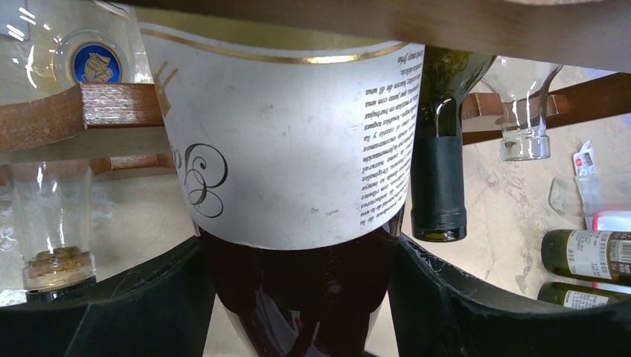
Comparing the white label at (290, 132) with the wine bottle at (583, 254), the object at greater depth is the wine bottle.
